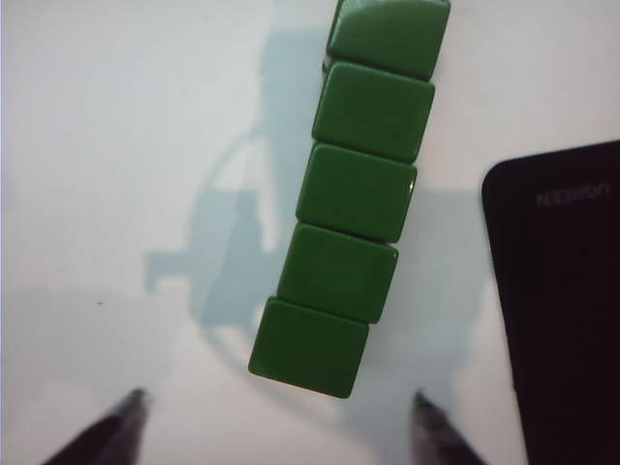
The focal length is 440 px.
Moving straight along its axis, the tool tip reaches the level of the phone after 5.2 inches.
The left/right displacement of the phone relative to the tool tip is 4.8 inches to the right.
